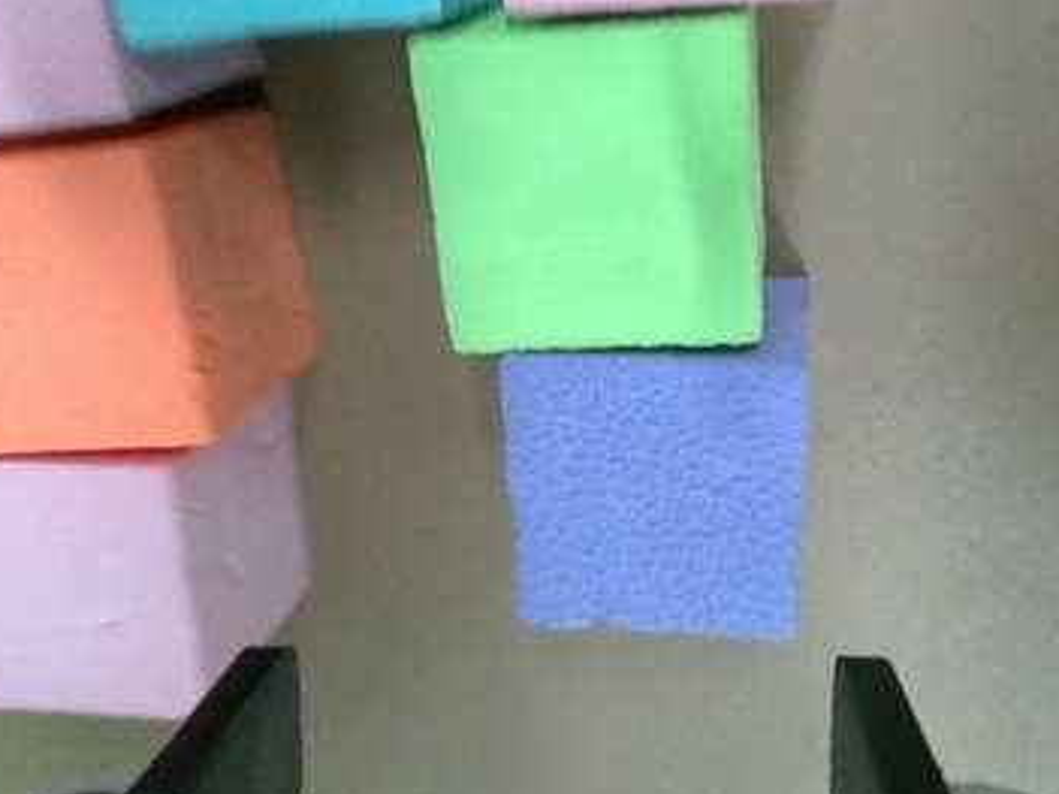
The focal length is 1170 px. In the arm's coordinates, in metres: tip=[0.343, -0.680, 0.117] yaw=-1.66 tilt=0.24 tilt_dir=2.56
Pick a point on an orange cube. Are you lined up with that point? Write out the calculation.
Orange cube: pixel (89, 282)
Spot straight below the gripper: (626, 513)
Offset right in the picture: about -0.103 m
Offset up in the picture: about 0.046 m
Picture right, in the arm's axes = (cos(yaw), sin(yaw)) = (cos(-1.66), sin(-1.66)) = (-0.089, -0.996)
Picture up, in the arm's axes = (-sin(yaw), cos(yaw)) = (0.996, -0.089)
Move = offset right * picture right + offset up * picture up = -0.103 * (-0.089, -0.996) + 0.046 * (0.996, -0.089) = (0.055, 0.098) m
Goal = tip + move = (0.343, -0.680) + (0.055, 0.098) = (0.398, -0.582) m
Distance to move = sqrt(0.055^2 + 0.098^2) = 0.112 m
Lined up (within 0.02 m)? 0.112 >= 0.02, so no
